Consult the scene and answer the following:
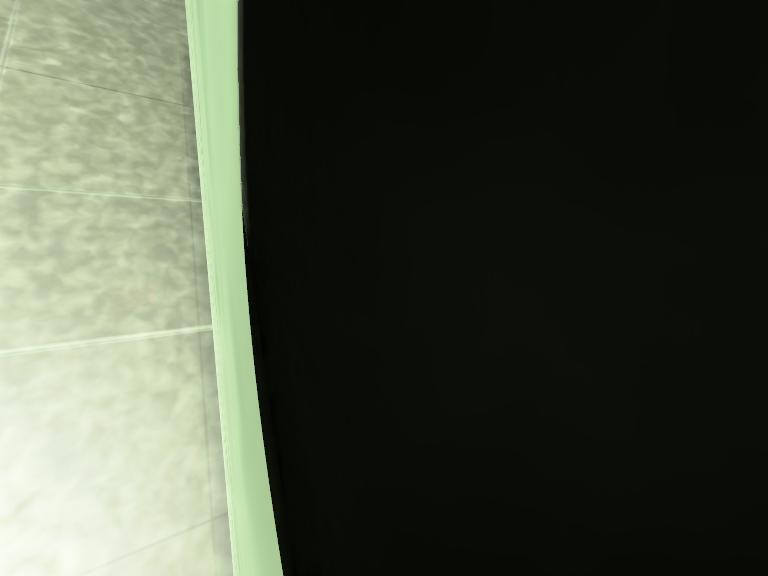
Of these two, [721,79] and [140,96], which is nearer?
[721,79]

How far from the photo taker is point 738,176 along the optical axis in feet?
0.251

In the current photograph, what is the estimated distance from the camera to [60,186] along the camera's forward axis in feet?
2.613

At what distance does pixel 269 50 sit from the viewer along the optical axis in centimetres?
50.9

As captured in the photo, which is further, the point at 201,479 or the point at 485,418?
the point at 201,479

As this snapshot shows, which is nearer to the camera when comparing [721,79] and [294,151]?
[721,79]

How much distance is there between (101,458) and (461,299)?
867 mm

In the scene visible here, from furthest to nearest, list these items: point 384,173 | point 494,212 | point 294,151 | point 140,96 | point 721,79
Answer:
point 140,96
point 294,151
point 384,173
point 494,212
point 721,79

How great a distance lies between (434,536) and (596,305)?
0.197m

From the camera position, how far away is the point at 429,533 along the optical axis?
8.10 inches

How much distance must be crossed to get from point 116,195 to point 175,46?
818 mm

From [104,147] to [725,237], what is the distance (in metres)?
1.332

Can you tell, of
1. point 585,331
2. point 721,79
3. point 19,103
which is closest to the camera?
point 721,79

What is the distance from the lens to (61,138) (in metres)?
0.850

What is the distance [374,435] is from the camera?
26.8 cm

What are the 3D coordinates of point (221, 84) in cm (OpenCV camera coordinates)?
(-1.3, -1.6, 2.3)

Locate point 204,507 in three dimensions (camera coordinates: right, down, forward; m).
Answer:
(-0.408, 0.499, 0.653)

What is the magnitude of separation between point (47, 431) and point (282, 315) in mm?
553

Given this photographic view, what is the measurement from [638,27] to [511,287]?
9.6cm

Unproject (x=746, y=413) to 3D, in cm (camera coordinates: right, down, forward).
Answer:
(9.9, 3.4, 7.8)

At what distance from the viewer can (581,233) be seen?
0.358ft

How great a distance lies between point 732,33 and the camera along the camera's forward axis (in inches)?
2.98

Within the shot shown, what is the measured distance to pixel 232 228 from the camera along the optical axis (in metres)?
0.024
